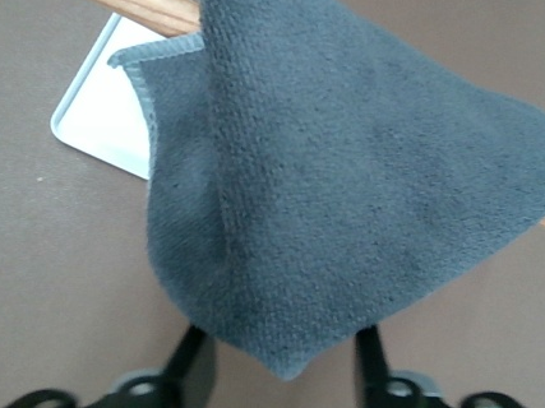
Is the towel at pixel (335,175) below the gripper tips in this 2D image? no
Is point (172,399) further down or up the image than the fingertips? down
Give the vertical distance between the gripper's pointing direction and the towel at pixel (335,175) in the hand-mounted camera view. up: 6.1 cm
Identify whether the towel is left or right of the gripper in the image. right
